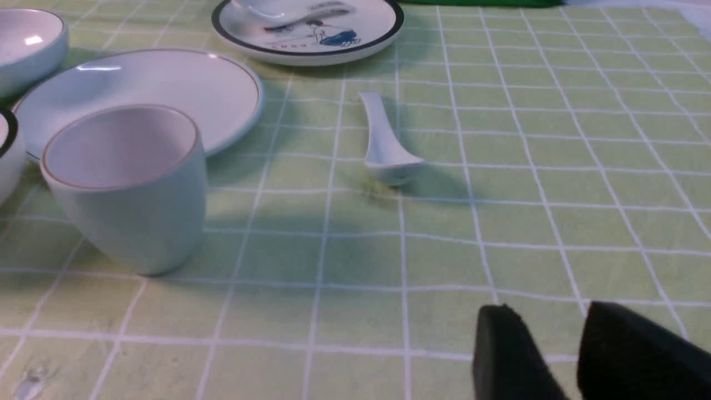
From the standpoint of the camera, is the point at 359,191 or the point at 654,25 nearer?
the point at 359,191

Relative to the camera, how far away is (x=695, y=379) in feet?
0.264

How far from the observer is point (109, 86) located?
423mm

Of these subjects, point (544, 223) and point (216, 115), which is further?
point (216, 115)

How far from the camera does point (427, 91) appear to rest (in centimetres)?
45.0

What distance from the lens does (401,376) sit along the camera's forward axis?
0.248m

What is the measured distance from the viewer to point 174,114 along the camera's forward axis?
27.3cm

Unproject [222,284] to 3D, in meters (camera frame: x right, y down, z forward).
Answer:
(-0.081, 0.042, 0.286)

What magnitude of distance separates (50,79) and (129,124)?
19.2 centimetres

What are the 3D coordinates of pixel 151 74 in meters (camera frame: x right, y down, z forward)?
(-0.184, -0.116, 0.436)

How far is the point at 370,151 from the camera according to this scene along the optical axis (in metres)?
0.368

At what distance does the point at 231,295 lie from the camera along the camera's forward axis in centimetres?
28.0

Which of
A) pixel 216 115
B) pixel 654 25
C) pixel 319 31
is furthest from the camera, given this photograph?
pixel 654 25

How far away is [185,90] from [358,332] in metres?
0.273

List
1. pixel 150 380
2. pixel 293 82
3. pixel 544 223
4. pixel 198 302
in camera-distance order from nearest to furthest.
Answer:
pixel 150 380
pixel 198 302
pixel 544 223
pixel 293 82

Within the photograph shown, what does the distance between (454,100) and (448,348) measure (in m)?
0.248

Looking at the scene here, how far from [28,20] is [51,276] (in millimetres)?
294

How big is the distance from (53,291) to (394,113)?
0.899 feet

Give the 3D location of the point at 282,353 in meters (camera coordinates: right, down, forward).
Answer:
(-0.042, 0.073, 0.255)

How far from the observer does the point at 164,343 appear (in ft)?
0.844

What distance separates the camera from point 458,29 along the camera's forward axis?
1.798ft

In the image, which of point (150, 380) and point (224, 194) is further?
point (224, 194)

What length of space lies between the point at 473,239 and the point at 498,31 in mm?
320
